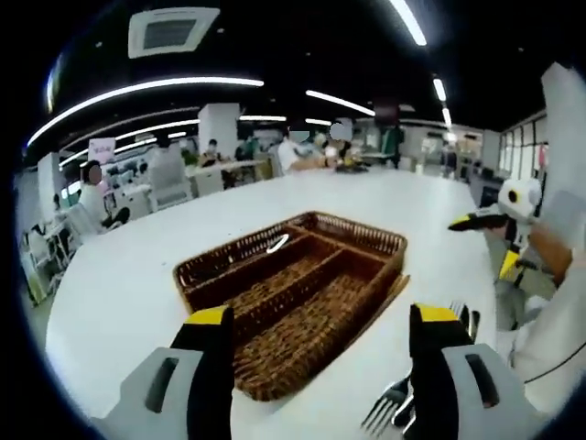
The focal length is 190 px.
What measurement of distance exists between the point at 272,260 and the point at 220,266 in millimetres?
107

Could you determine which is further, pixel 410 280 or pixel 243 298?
pixel 410 280

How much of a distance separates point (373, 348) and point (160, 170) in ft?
7.243

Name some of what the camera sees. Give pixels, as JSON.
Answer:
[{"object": "table", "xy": [128, 276]}]

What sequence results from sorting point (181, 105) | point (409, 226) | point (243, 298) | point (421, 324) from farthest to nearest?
point (181, 105) > point (409, 226) > point (243, 298) > point (421, 324)

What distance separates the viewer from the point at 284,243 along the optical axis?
38.5 cm

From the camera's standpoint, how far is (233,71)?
8.615 ft

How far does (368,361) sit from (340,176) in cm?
118.4

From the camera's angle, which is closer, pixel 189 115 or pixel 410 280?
pixel 410 280

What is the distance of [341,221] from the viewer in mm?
436

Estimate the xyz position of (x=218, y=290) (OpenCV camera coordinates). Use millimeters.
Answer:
(-137, 93, 248)

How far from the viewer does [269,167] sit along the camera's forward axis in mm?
3807

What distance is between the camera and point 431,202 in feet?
2.402

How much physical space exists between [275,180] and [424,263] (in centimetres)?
103.6

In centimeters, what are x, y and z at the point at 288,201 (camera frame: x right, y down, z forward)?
(-9.3, -9.7, 75.1)

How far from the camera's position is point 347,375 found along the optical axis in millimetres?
162

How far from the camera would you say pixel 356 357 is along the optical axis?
0.183 meters

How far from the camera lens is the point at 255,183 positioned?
3.658ft
